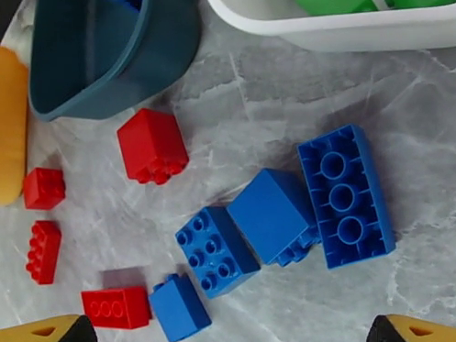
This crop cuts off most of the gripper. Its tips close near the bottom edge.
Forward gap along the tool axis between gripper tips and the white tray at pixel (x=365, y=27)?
8.5cm
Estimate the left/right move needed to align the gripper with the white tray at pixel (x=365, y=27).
right: 5.0cm
